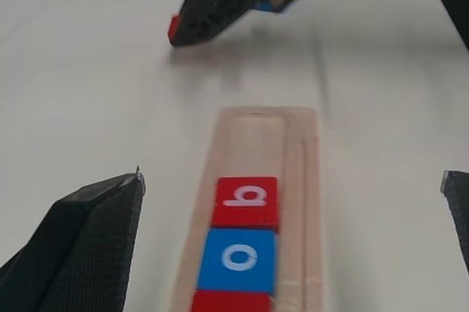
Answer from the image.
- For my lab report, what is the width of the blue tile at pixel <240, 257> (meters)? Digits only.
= 0.030
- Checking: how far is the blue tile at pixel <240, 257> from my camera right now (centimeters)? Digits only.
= 18.4
